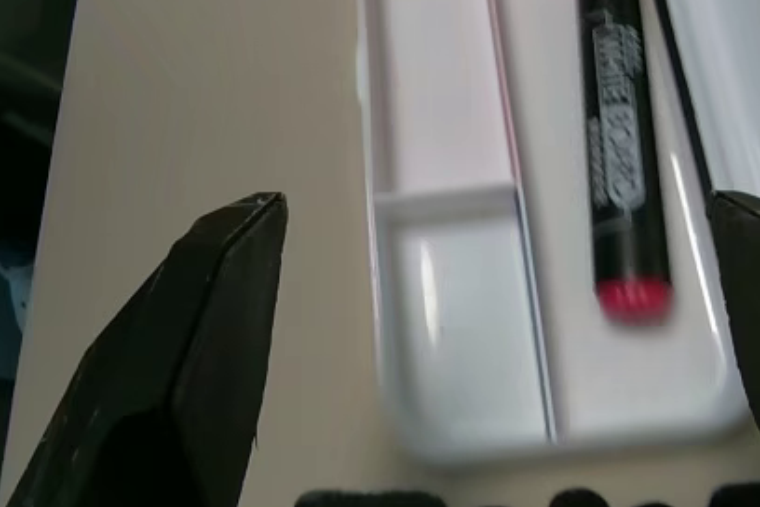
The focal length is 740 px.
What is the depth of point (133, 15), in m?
0.227
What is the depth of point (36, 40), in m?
0.407
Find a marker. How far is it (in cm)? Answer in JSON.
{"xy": [630, 261], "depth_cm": 16.8}
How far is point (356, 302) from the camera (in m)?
0.186
